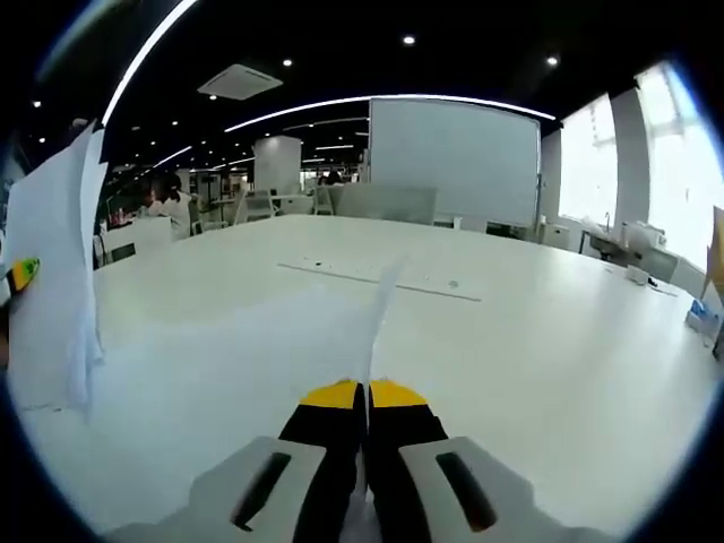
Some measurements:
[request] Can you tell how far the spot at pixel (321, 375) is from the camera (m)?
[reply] Around 0.148 metres.
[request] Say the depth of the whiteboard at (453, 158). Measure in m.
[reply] Around 0.991 metres.
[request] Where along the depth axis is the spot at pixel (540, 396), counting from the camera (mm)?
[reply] Around 118 millimetres.
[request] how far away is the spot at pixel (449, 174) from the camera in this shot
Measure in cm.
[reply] Around 102.4 centimetres.
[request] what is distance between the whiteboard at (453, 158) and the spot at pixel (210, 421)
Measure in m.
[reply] Around 1.222 metres.
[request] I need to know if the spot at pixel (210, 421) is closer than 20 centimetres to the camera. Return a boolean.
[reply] True
